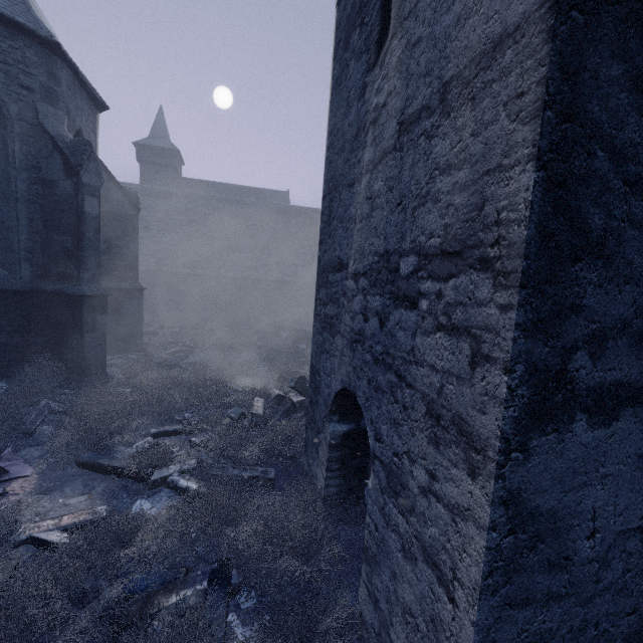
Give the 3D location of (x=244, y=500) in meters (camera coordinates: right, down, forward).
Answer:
(-0.98, 2.28, 4.09)

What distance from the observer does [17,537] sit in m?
3.31

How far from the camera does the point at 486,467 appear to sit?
144 cm

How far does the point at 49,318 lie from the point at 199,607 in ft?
23.6

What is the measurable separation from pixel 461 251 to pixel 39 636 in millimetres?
4014

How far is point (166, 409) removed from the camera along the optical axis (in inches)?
257

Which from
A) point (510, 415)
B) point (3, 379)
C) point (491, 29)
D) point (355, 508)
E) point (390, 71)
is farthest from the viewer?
point (3, 379)

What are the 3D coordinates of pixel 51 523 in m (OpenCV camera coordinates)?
(-2.93, 2.20, 3.50)

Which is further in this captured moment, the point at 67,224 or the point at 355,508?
the point at 67,224

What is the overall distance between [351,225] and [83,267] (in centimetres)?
671

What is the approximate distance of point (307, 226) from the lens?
2548 centimetres

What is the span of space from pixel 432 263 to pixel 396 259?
46 centimetres

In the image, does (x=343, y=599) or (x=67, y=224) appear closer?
(x=343, y=599)

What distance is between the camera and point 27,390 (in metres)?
6.47

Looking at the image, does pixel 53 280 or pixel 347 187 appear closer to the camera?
pixel 347 187

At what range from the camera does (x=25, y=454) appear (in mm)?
4836

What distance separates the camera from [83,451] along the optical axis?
4.88 metres

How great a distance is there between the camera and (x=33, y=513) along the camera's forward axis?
374 cm

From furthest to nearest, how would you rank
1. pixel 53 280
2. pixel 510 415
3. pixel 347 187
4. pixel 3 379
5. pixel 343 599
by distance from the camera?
pixel 53 280 > pixel 3 379 > pixel 347 187 > pixel 343 599 > pixel 510 415

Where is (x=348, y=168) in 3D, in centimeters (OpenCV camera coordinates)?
(28, -164, 344)

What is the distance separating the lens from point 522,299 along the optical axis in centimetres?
133

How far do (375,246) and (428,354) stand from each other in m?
1.15

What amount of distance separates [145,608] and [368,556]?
191 centimetres
